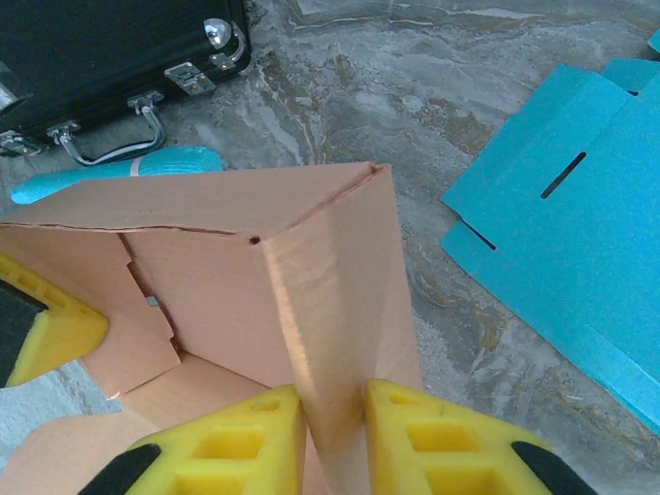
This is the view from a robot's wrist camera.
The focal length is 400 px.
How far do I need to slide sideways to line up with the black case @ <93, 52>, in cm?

20.0 to the left

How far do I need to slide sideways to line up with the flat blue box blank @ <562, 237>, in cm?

15.3 to the right

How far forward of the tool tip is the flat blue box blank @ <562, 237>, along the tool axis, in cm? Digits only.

17.3

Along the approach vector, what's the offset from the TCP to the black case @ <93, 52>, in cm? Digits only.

30.4

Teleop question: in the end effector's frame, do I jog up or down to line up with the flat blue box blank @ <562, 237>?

down

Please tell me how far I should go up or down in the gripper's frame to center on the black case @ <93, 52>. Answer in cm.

7.8 up

